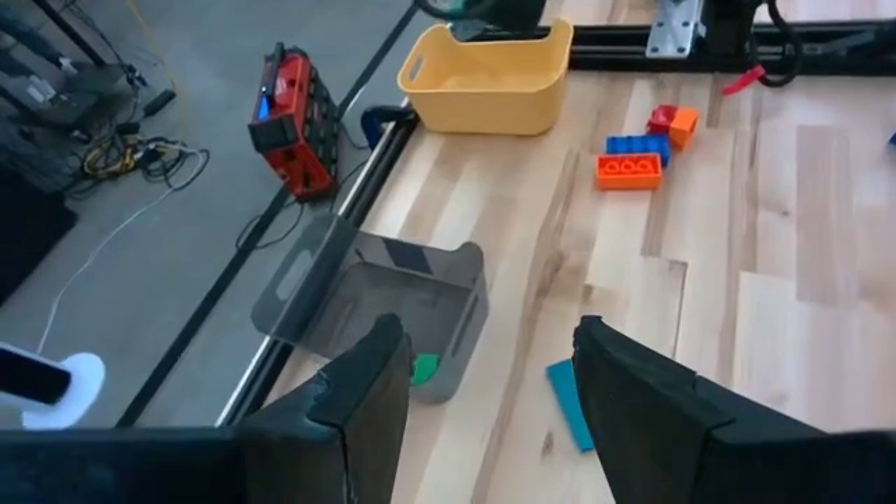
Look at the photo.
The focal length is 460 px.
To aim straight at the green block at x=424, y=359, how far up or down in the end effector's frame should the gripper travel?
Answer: That's 0.166 metres down, gripper frame.
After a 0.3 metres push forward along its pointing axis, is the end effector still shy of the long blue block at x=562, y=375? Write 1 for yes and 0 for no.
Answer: 0
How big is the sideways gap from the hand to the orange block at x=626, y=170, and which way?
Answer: From here, 0.176 metres to the right.
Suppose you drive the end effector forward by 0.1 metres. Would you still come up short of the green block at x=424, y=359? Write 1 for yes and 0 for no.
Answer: 1
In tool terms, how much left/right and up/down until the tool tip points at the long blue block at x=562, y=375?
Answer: The offset is 0.083 metres to the right and 0.173 metres down.
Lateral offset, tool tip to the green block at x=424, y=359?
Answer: 0.035 metres to the left or so.
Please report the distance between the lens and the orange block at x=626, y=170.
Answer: 0.486 metres from the camera.
